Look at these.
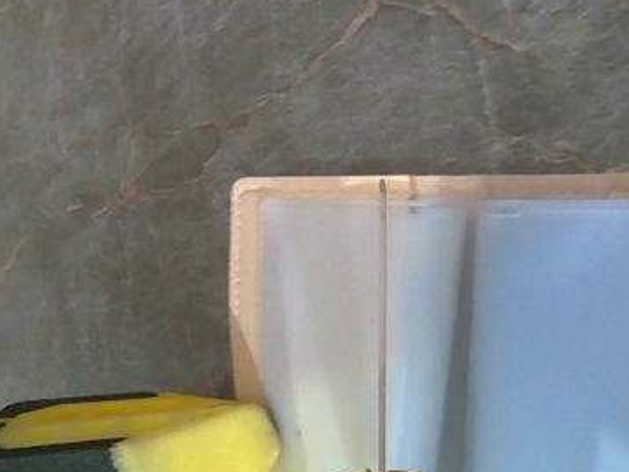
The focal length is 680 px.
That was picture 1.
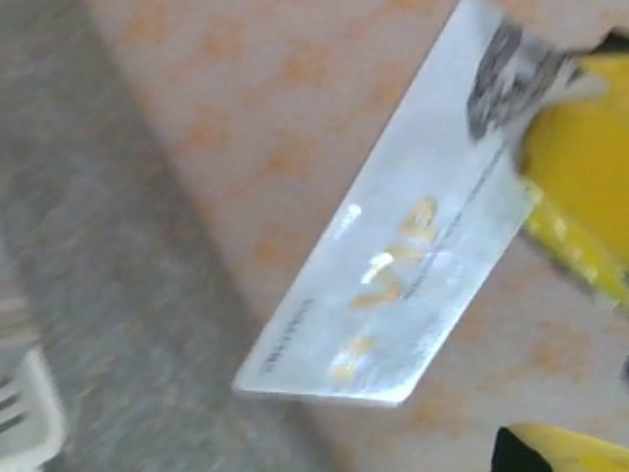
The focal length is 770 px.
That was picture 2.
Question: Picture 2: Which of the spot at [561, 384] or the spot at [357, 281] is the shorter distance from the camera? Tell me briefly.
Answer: Looks like the spot at [357, 281].

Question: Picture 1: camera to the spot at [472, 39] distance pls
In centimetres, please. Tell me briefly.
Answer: Approximately 14.0 cm.

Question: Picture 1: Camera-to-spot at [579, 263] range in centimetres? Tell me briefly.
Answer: Approximately 10.9 cm.

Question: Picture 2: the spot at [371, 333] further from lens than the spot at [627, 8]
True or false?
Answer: false

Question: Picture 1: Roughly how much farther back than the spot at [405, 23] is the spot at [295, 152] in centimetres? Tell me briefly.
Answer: Close to 2.6 cm.

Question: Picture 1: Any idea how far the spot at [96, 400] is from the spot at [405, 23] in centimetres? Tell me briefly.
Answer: About 12.9 cm, straight-line.

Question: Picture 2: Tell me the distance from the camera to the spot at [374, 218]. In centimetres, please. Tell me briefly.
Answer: 14.7 cm.

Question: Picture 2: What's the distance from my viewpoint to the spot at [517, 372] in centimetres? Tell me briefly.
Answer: I'd say 73.8 cm.

